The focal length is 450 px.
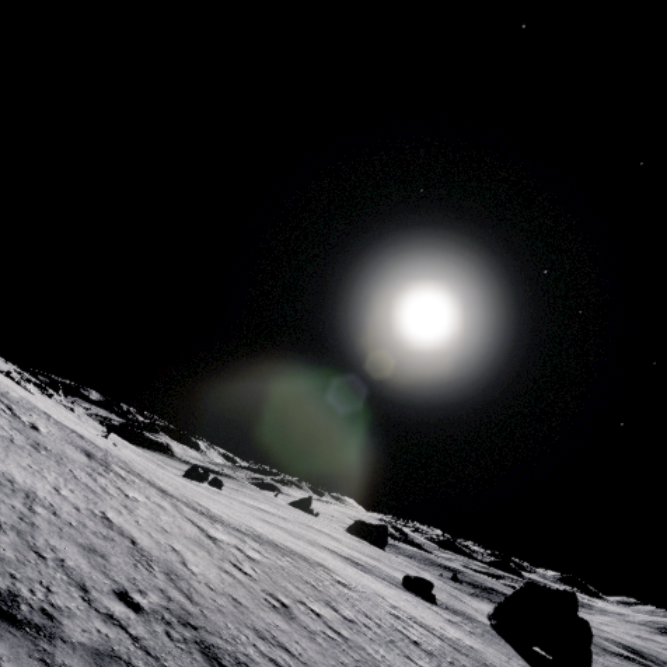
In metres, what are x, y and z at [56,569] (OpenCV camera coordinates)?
(-5.76, 5.06, 9.38)

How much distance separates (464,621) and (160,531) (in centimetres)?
2992

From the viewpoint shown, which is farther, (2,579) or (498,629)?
(498,629)

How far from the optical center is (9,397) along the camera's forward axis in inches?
924

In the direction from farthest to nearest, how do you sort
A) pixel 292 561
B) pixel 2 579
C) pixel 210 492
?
pixel 210 492, pixel 292 561, pixel 2 579

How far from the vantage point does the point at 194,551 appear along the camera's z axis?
1509 centimetres

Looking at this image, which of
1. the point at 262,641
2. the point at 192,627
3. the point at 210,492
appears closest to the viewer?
the point at 192,627

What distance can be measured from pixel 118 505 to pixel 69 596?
758 cm

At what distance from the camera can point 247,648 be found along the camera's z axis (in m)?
10.1

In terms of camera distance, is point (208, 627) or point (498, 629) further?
point (498, 629)

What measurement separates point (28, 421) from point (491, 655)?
29255mm

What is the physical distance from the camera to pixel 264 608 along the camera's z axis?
1316 centimetres

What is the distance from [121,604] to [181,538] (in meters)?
6.77

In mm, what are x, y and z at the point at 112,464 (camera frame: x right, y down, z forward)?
(-10642, 6663, 22146)

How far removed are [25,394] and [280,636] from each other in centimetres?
2480

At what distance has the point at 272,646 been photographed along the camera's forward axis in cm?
1085

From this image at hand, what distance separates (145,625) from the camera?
892cm

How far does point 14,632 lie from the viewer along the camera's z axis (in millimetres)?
6955

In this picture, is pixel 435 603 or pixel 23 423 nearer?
pixel 23 423

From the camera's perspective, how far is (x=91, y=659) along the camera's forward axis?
23.5ft

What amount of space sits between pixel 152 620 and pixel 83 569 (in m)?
2.00

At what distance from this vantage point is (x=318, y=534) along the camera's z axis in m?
52.6

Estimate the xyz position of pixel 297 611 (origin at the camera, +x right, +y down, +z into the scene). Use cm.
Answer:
(-117, 961, 1444)
